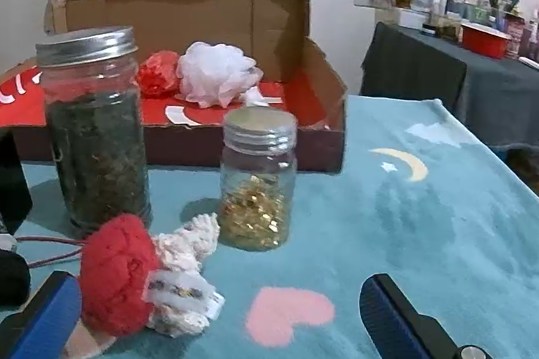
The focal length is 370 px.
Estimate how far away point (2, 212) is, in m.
0.216
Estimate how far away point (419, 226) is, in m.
0.234
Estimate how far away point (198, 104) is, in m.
0.433
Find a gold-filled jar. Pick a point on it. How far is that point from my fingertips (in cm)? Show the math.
Where the fingertips would meet: at (221, 276), depth ~ 12.9 cm
Gold-filled jar: at (259, 164), depth ~ 19.6 cm
Ahead = object depth - fingertip depth = 19.6 - 12.9 = 6.7 cm
Right of the fingertips ~ 2.1 cm
Down from the fingertips ~ -4.2 cm
Total distance = sqrt(ahead**2 + right**2 + down**2) = sqrt(6.7**2 + 2.1**2 + (-4.2)**2) = 8.2 cm
